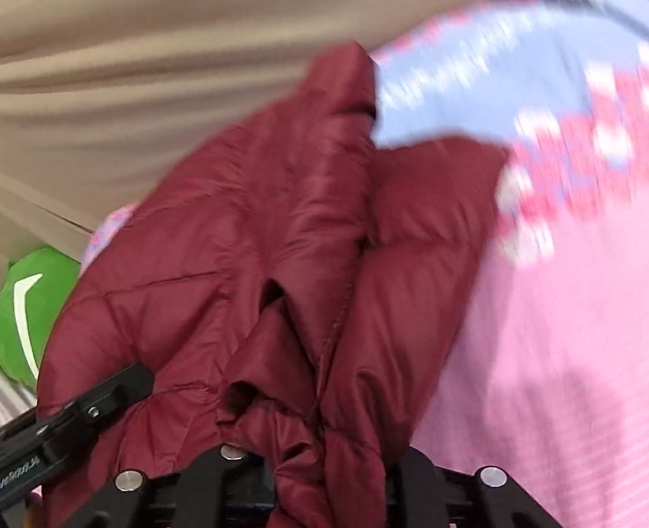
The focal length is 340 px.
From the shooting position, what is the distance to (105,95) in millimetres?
360

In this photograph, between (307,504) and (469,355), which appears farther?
(469,355)

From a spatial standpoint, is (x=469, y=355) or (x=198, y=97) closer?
(x=469, y=355)

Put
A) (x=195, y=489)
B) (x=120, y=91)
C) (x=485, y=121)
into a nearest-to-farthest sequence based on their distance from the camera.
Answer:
(x=195, y=489) → (x=485, y=121) → (x=120, y=91)

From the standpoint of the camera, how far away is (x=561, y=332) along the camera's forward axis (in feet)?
0.441

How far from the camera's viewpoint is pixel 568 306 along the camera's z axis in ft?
0.455

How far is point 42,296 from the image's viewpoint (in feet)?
1.881

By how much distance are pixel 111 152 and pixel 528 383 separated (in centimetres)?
56.9

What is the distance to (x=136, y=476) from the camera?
5.8 centimetres

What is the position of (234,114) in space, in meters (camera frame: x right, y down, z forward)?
(-0.120, -0.209, 0.430)

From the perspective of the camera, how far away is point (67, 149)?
0.410 meters

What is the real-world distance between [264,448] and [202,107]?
45.1cm

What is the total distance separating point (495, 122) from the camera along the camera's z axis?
0.261 metres

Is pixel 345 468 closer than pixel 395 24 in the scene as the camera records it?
Yes

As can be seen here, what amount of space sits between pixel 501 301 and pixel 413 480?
12.7 centimetres

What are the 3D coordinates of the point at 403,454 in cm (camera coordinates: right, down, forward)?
(2.1, 4.8, 7.7)

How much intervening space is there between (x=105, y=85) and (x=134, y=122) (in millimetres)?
75

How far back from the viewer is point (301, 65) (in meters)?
0.391

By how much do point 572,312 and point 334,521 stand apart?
0.479 feet

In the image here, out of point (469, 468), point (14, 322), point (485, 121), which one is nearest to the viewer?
point (469, 468)

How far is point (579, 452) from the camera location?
0.098m

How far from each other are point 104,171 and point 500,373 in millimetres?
582

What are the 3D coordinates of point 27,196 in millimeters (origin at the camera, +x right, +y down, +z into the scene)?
(-558, -149, 459)
